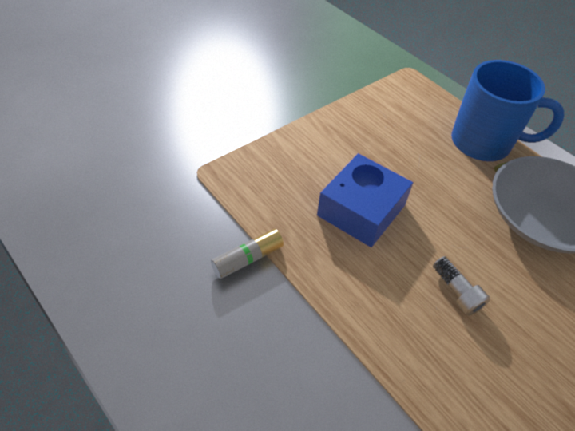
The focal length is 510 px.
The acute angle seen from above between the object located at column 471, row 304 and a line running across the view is 61°.
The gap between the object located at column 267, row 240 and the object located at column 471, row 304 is 13.4 centimetres.
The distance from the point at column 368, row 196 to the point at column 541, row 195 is 19.3 centimetres.
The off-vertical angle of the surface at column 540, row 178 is 48°.
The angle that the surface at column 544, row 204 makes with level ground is 0°.
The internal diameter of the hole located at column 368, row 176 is 3.1 centimetres.
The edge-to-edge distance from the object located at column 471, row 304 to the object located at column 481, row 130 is 15.4 centimetres.
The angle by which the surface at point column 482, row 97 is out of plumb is 0°.
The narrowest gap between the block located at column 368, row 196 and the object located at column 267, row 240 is 4.9 centimetres.
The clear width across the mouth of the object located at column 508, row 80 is 6.4 centimetres.
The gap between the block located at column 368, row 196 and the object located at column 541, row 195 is 7.7 centimetres.
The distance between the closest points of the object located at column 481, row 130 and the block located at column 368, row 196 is 10.6 centimetres.
